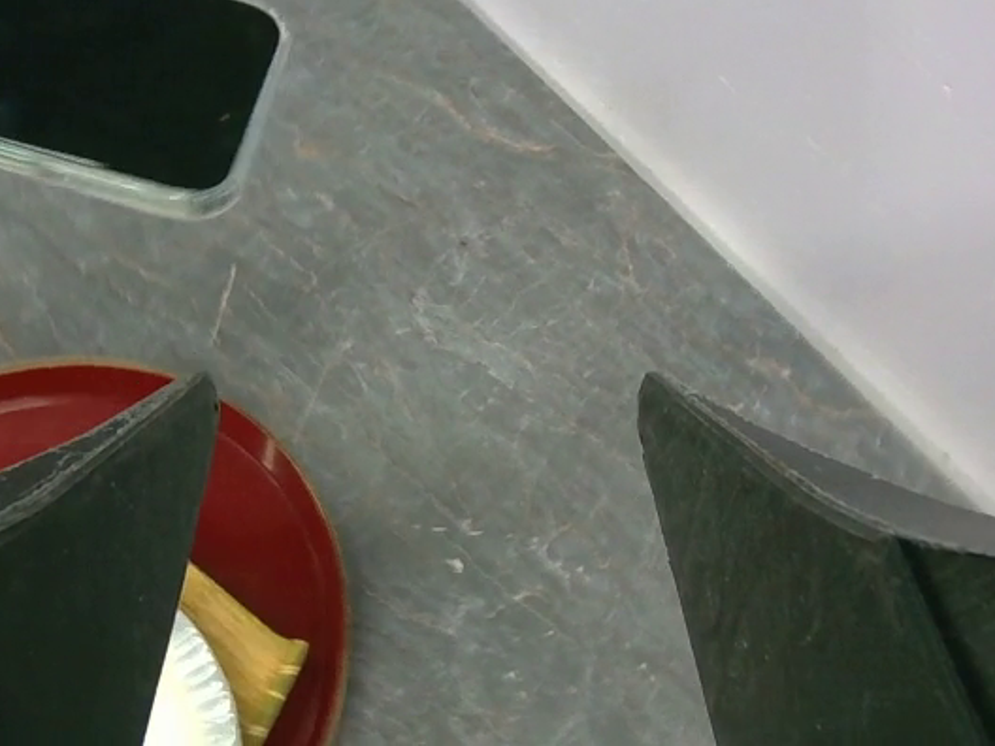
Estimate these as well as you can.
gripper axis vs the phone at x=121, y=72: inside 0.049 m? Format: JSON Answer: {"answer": false}
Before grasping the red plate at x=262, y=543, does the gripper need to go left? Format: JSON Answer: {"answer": true}
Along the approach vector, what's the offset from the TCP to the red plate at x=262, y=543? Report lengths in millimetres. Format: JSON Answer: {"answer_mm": 80}
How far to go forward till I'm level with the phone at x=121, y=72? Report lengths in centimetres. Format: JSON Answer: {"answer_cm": 9.2}
